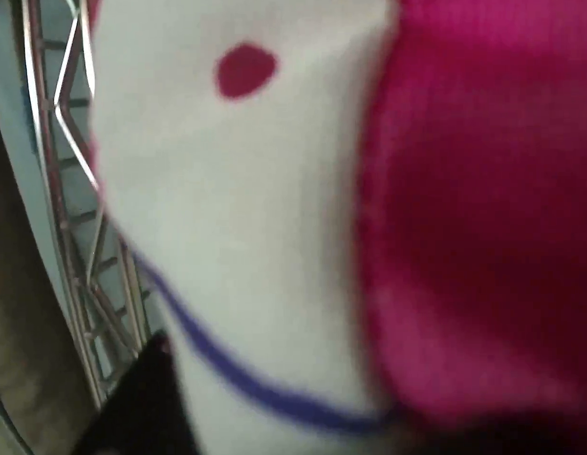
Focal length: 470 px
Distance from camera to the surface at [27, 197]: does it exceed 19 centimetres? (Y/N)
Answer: Y
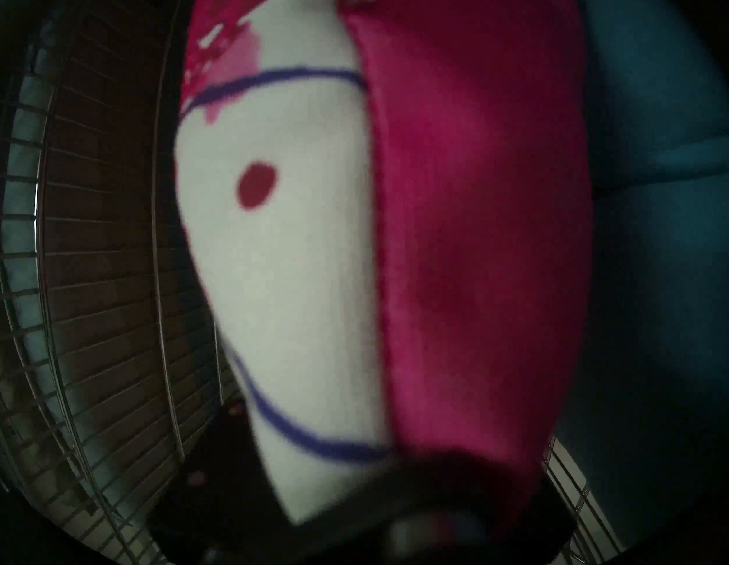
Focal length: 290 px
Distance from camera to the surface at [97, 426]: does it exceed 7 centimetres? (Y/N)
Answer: Y
